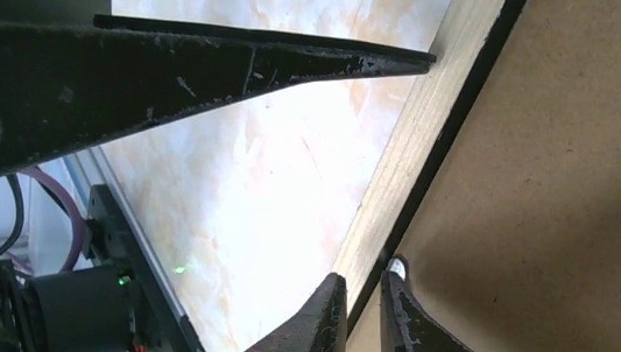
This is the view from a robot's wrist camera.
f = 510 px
Operator: Estimate the distance from the camera to the point at (39, 342). Measure in centimetres. Leave out the unit.
Robot: 31.9
Operator: distance camera the point at (602, 295)
Measure in centimetres. Leave out the unit.
Robot: 10.4
Operator: Measure how far the point at (39, 342) and the point at (574, 259) are from each other. Measure in centimetres. Leave out the unit.
Robot: 31.8
Operator: Identify whichever of the point at (132, 91) and the point at (574, 259) lies farther from the camera.
Robot: point at (574, 259)
Operator: Depth of the point at (174, 199) from the viewer in centimetres? Leave out the unit.
Robot: 32.1
Operator: The point at (325, 324) is less than 5.3 cm from camera, true? Return a boolean.
Robot: false
